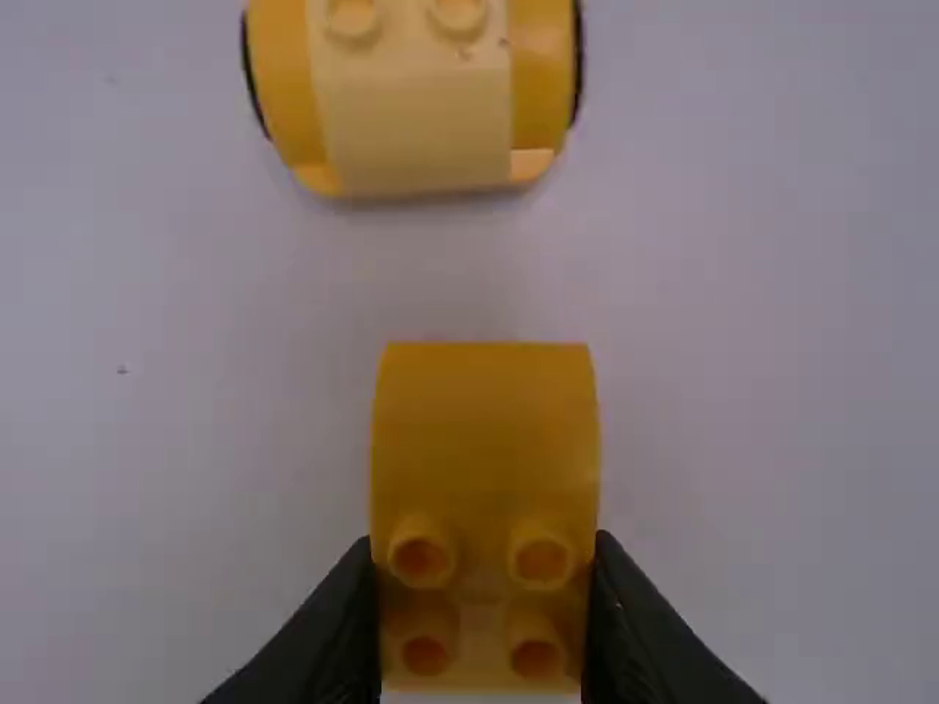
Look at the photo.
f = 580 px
1. up or down, end-effector frame, gripper line to the yellow block @ 487,429, how far
(A) down by 0.028m
(B) up by 0.028m
(B) up by 0.028m
